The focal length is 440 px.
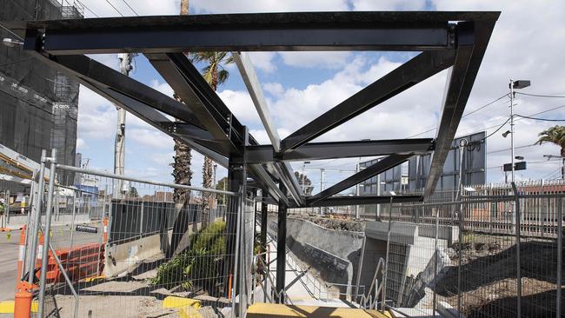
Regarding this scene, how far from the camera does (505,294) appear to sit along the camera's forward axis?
21.7 ft

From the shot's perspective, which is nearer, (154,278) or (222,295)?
(154,278)

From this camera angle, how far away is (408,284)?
392 inches

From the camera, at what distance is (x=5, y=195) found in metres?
29.9

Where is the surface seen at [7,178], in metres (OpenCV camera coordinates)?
(-13.23, 0.94, 21.25)

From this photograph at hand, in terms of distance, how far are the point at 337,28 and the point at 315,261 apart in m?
23.1

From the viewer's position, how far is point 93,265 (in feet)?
14.3

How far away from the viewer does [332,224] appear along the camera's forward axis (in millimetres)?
31344

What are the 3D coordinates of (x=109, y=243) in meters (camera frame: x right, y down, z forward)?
(-1.71, 0.84, 4.38)

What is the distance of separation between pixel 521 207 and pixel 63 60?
5545 mm

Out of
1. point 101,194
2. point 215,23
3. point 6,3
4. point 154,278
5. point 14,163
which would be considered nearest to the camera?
point 215,23

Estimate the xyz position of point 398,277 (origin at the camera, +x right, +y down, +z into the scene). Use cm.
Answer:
(266, 272, 1013)

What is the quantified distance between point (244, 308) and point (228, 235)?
134 centimetres

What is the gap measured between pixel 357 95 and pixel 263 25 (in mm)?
1691

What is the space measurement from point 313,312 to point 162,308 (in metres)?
3.58

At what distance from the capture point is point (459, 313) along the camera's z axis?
21.5 feet

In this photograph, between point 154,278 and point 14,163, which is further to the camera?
point 14,163

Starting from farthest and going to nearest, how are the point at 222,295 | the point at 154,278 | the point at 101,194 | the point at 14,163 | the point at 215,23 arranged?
the point at 14,163
the point at 222,295
the point at 154,278
the point at 101,194
the point at 215,23

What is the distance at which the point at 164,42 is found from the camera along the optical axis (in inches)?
134

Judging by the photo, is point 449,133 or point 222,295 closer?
point 449,133

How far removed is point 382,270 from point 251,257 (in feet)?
13.4

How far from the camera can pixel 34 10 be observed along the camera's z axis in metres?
36.5

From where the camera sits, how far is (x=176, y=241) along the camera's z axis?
15.9 ft
